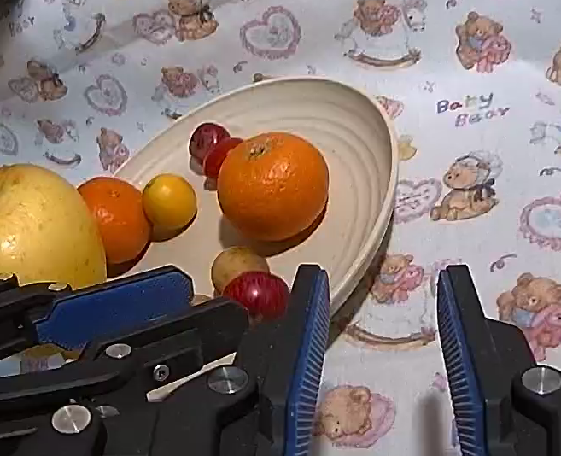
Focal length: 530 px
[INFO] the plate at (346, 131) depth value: 25.9 centimeters.
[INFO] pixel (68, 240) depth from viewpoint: 20.6 centimeters.
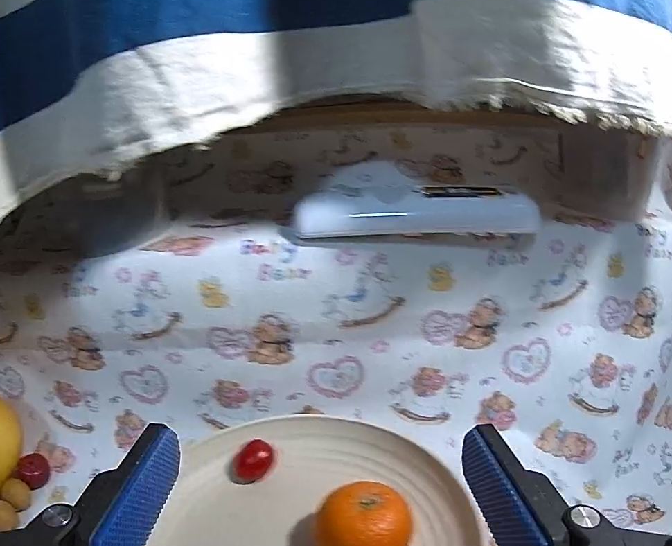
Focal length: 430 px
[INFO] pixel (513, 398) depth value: 27.1 centimeters.
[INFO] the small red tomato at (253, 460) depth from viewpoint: 23.7 centimeters.
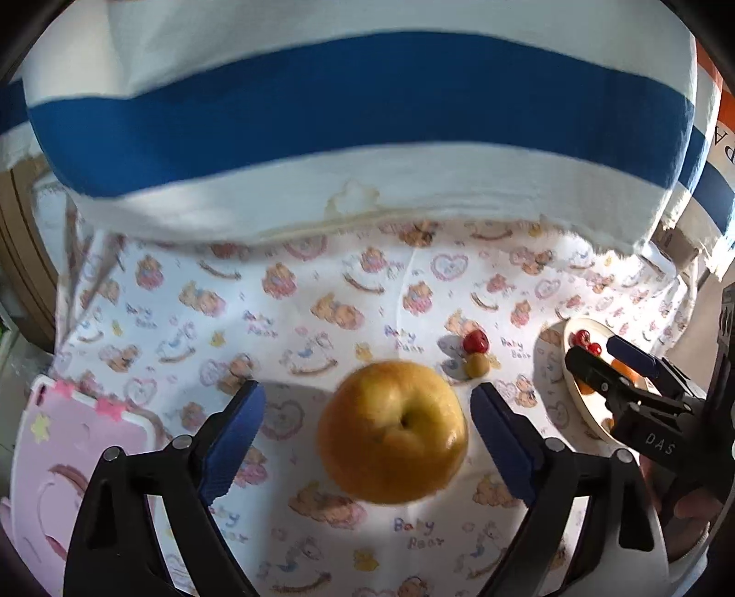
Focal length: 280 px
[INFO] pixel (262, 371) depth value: 20.9 centimeters.
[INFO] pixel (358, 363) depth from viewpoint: 23.2 centimeters.
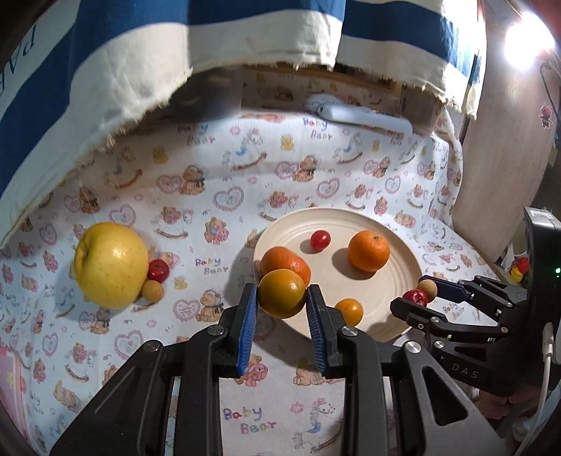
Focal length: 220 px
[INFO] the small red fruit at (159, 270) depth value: 20.0 centimeters.
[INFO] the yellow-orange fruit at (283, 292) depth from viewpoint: 10.9 centimeters.
